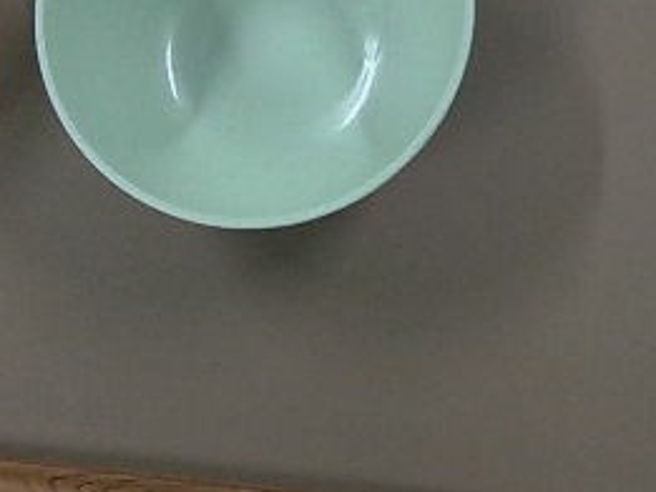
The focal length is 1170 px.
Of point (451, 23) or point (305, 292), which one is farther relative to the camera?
point (305, 292)

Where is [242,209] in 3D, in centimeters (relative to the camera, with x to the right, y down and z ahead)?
(-2.6, -1.1, 36.4)

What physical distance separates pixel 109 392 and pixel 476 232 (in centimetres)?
13.7

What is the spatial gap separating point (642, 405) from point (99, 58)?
0.211 m

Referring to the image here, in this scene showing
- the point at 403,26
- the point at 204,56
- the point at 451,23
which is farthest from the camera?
the point at 204,56

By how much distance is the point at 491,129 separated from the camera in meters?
0.399

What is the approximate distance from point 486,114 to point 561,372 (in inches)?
3.61

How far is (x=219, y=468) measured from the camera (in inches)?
15.84

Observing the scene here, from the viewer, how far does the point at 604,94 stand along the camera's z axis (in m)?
0.393

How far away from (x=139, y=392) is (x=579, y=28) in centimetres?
19.6

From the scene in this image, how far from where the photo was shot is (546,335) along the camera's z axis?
1.277ft

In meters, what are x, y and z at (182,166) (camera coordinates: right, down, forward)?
(-0.047, -0.026, 0.386)

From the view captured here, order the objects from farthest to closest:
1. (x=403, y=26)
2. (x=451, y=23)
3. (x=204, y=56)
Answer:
(x=204, y=56) → (x=403, y=26) → (x=451, y=23)

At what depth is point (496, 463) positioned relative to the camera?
1.273ft

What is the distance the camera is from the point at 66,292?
1.367ft

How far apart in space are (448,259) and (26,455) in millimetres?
159

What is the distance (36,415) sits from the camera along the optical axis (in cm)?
41.4

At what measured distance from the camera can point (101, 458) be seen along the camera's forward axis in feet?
1.343

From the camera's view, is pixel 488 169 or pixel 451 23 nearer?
pixel 451 23

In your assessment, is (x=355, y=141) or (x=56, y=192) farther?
(x=56, y=192)

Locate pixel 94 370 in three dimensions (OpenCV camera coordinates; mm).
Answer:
(-80, 42, 412)

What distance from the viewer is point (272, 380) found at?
1.320 feet

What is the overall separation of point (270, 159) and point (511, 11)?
99mm
